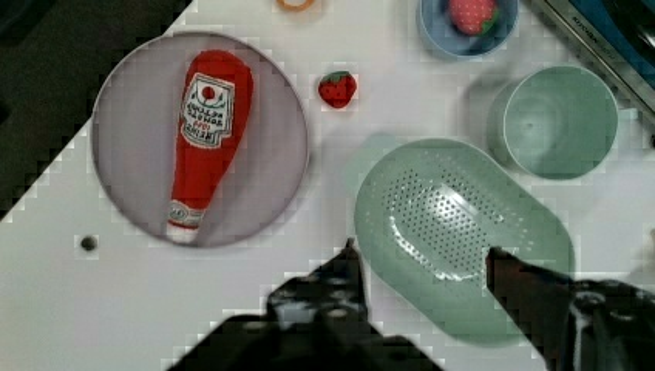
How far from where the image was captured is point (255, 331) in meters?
0.101

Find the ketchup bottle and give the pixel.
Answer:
(204, 139)
